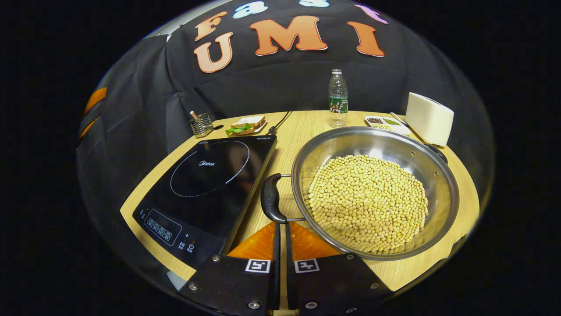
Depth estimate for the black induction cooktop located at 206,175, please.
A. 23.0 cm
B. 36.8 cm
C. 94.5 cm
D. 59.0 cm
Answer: A
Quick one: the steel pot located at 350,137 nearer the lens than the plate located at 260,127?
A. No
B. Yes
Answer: B
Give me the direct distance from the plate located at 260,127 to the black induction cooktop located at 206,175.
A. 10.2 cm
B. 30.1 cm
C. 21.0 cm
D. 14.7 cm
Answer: B
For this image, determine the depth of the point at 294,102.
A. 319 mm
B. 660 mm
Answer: B
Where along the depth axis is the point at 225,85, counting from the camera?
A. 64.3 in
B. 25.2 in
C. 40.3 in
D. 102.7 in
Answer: B
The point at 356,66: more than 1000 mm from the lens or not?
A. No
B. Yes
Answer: A
